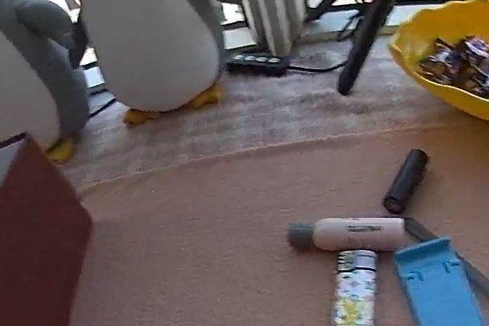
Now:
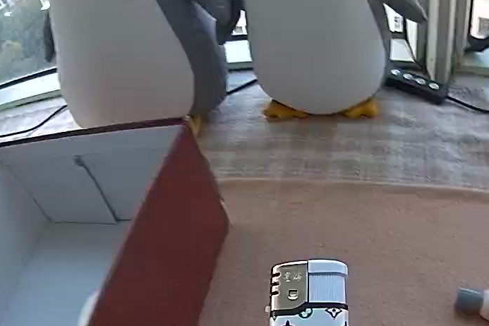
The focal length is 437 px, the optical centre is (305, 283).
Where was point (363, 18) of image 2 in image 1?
[184, 13]
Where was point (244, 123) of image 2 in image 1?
[108, 135]
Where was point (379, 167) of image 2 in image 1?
[223, 142]
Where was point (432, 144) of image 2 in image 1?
[273, 110]
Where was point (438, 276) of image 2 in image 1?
[276, 222]
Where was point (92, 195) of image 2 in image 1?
out of view
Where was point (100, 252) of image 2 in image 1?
out of view
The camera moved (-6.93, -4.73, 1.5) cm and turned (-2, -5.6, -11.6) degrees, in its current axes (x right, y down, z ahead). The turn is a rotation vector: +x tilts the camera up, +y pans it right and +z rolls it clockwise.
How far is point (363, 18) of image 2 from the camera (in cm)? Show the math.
In image 1: (184, 13)
Lens distortion: too large to triangulate
Estimated depth ≈ 29.6 cm
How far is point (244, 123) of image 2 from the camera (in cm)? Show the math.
In image 1: (108, 135)
Lens distortion: too large to triangulate
Estimated depth ≈ 39.1 cm
